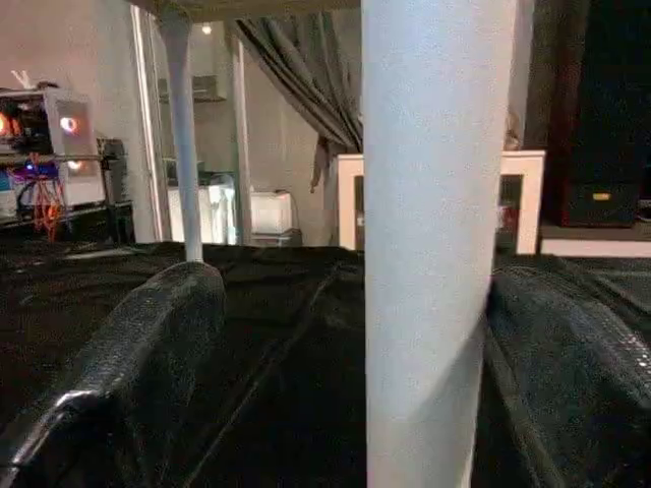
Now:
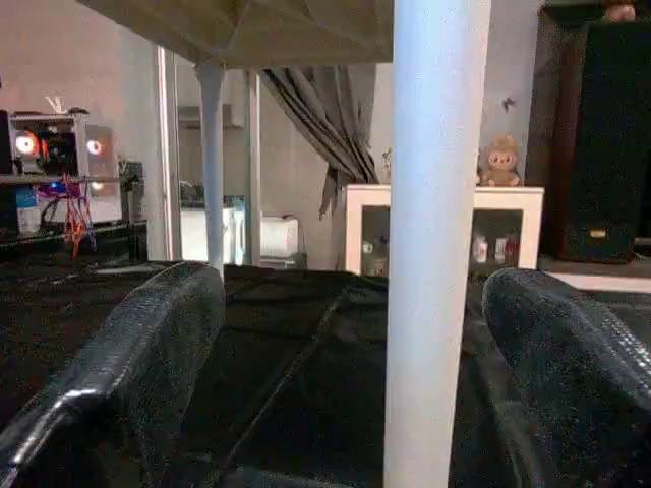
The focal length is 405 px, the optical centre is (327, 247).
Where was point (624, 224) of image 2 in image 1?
[627, 185]
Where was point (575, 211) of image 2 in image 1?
[577, 175]
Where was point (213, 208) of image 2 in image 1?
[186, 184]
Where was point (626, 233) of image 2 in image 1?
[629, 195]
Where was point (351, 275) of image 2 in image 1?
[343, 251]
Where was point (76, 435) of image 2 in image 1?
on the gripper
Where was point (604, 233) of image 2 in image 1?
[607, 196]
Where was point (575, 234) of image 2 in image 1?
[577, 198]
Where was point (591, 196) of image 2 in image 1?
[595, 158]
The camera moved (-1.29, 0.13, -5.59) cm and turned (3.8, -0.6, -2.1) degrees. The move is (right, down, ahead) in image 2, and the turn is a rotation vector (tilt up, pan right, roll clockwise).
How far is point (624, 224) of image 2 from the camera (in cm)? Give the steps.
In image 1: (627, 185)
Lens distortion: small
Without the rotation = (627, 185) rotated by (-3.8, 0.6, 2.1) degrees = (633, 223)
Disparity in x = 633 − 624 = 9 px, too small to triangulate
Depth by eye ≈ 108.7 cm
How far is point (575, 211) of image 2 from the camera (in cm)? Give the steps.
In image 1: (577, 175)
Lens distortion: small
Without the rotation = (577, 175) rotated by (-3.8, 0.6, 2.1) degrees = (583, 211)
Disparity in x = 583 − 575 = 8 px, too small to triangulate
Depth by eye ≈ 111.1 cm
